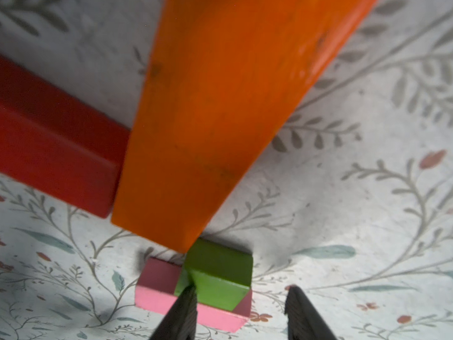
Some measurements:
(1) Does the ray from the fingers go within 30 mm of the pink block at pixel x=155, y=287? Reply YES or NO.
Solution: NO.
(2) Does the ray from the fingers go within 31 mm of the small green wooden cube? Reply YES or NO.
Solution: YES.
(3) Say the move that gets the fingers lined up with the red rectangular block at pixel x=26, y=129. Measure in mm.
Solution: 57 mm left; 74 mm up.
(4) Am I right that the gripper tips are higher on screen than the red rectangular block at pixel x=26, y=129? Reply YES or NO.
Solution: NO.
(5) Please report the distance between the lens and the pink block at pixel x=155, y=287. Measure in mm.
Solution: 106 mm.
